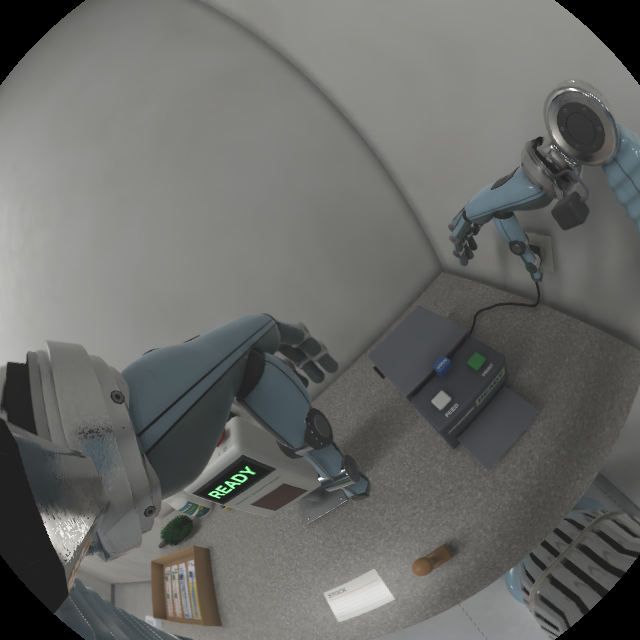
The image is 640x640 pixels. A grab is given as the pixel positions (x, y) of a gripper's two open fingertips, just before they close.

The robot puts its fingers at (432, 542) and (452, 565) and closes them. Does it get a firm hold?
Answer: No

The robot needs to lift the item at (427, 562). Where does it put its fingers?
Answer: [[418, 551], [435, 576]]

